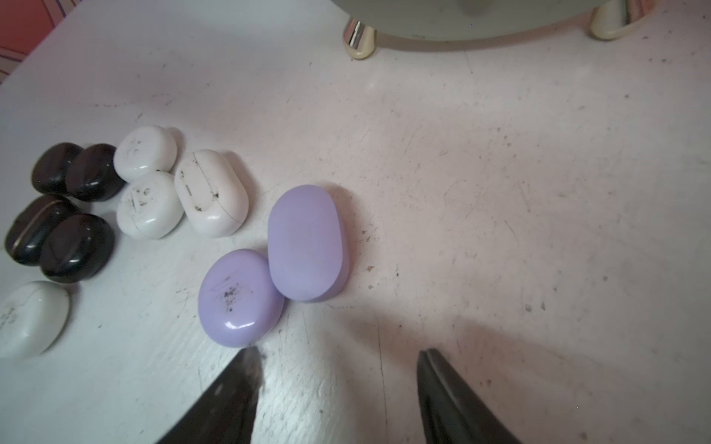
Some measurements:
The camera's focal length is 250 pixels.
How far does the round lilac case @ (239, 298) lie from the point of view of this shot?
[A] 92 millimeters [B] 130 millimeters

[B]

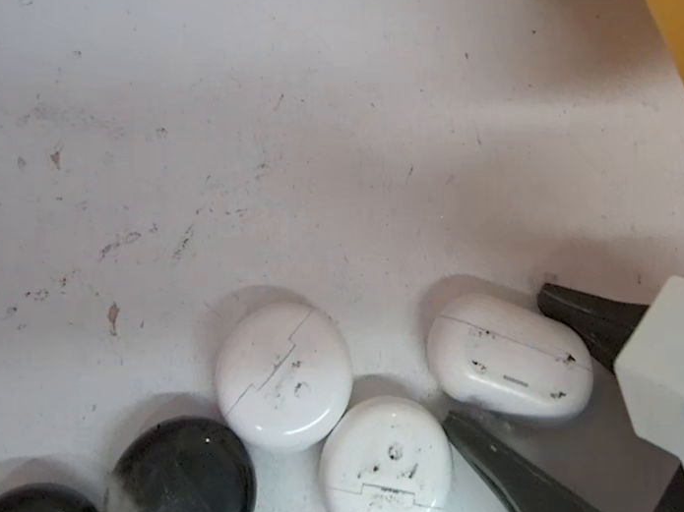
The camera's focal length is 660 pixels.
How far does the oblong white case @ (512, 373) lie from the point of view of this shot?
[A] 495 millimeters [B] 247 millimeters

[B]

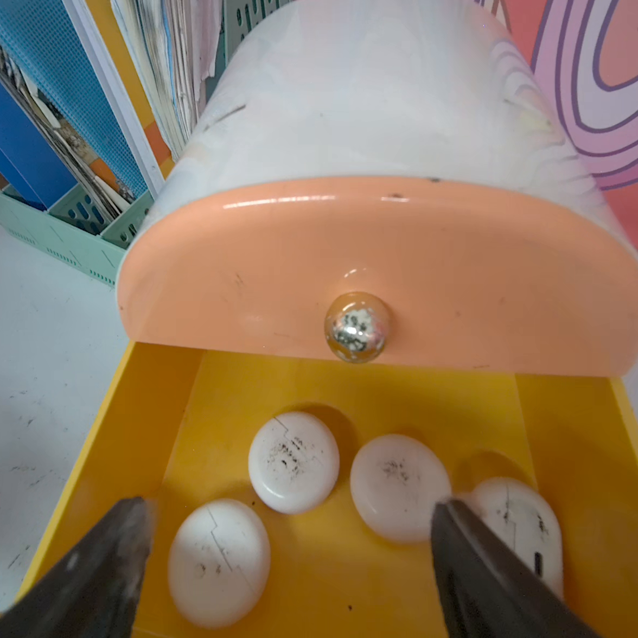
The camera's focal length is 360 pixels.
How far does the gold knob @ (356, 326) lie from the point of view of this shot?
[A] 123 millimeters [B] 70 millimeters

[A]

